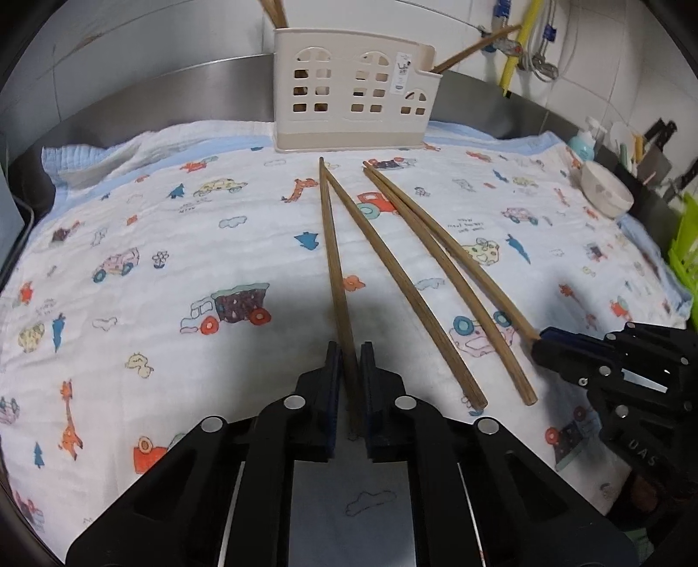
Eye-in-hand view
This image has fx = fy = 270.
What's the 3D distance the beige utensil holder at pixel (x=353, y=95) to the cartoon-print cloth at pixel (x=174, y=244)? (Unit: mm) Leave out the unit.
222
What depth does the camera see the beige utensil holder at pixel (x=353, y=95) at? (Unit: mm) Leave out the unit.
232
How far from the camera would you say the cartoon-print cloth at pixel (x=174, y=244) is? (Unit: mm) Leave out the unit.
163
Distance of the surface at (x=516, y=292) from the lens? (Unit: mm) Leave out the unit.
167
How much is the distance from the surface at (x=446, y=330) to the surface at (x=516, y=292)? (Unit: mm) Leave out the unit.
72
In this picture, how far from the camera is the surface at (x=446, y=330)? (Unit: mm) Leave out the unit.
143
Is the surface at (x=469, y=158) more distant from the camera than 150 millimeters? (yes/no)
Yes
Which sits closer to the camera, the surface at (x=260, y=466) or the surface at (x=379, y=478), in this frame?
surface at (x=260, y=466)
